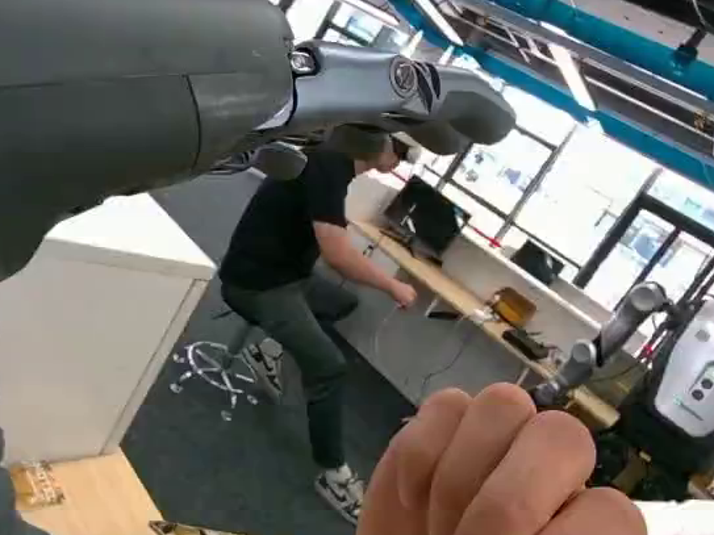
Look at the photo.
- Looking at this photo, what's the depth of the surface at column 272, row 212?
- 1.84 meters
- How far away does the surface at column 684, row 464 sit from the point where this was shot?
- 1.57 meters
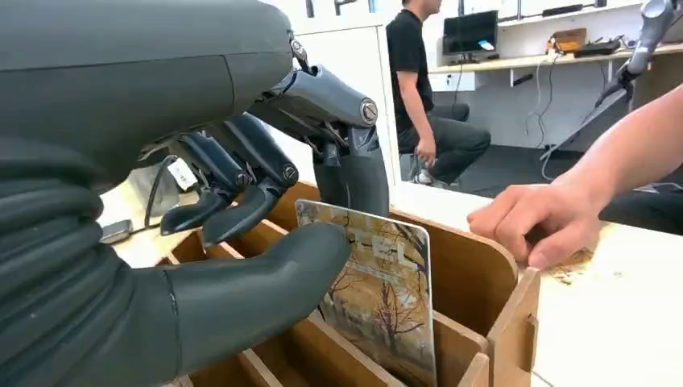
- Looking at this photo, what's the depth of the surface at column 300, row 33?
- 0.39 meters
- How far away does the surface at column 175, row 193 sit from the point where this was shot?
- 0.60 meters
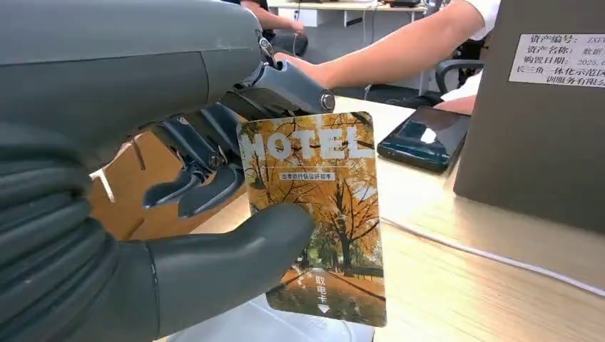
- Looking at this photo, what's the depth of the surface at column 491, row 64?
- 0.20 meters
